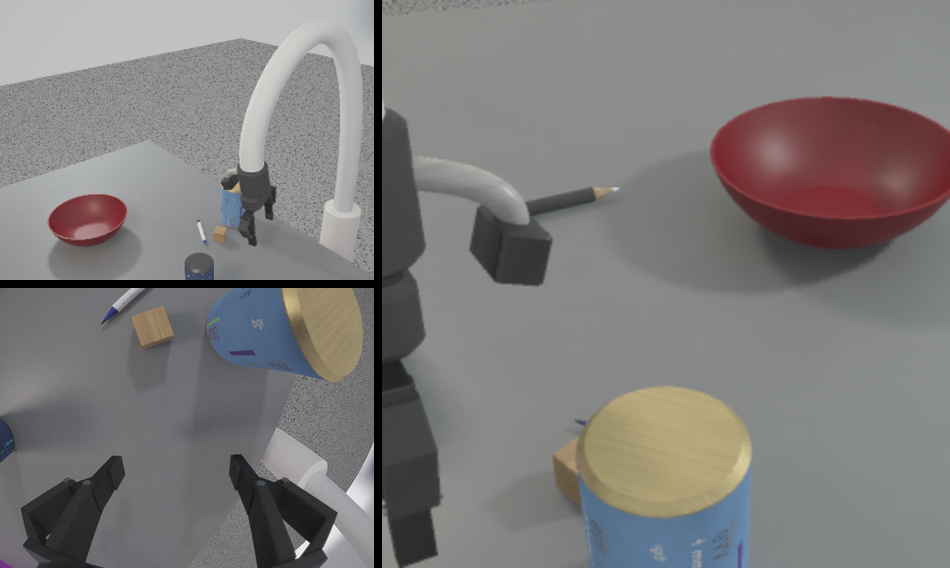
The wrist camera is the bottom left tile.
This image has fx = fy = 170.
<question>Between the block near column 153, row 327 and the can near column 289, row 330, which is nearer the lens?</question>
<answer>Pretty sure it's the can.</answer>
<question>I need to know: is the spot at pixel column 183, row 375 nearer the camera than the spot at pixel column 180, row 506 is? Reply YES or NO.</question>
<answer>YES</answer>
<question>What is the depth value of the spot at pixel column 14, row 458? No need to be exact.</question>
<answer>14 cm or so.</answer>
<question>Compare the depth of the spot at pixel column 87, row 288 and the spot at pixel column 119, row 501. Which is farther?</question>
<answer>I think the spot at pixel column 119, row 501.</answer>
